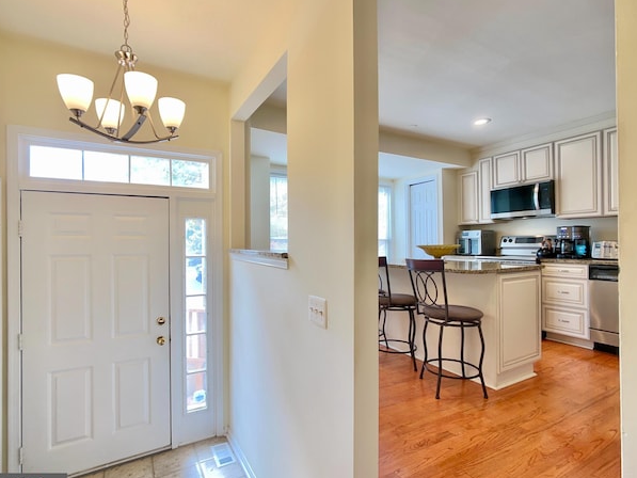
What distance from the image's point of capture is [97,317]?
227 cm

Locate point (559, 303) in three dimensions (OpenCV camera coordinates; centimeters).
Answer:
(298, 80, 382)

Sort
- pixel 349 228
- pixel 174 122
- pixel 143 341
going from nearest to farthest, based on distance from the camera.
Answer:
1. pixel 349 228
2. pixel 174 122
3. pixel 143 341

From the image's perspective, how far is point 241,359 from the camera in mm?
2311

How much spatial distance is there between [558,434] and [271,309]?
196 centimetres

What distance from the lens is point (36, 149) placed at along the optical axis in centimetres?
216

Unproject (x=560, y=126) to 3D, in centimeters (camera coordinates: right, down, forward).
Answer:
(305, -142, 394)

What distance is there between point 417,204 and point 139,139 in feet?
14.6

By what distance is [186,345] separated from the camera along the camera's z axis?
2.52 m

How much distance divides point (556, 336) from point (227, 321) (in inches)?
160

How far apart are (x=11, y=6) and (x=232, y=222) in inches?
67.2

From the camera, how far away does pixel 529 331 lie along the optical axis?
2.76 meters

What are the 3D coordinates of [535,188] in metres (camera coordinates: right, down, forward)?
(2.89, -0.67, 4.17)

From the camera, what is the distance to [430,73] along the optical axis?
267 cm

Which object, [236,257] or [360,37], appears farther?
[236,257]

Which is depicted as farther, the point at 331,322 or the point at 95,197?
the point at 95,197

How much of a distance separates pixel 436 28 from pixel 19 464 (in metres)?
3.91

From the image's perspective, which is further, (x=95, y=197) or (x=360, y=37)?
(x=95, y=197)

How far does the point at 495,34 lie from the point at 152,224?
282 cm

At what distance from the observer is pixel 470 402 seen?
2.36 meters

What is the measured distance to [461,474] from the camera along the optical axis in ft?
5.37

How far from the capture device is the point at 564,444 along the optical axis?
6.04 ft

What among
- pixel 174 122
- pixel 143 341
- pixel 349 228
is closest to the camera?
pixel 349 228
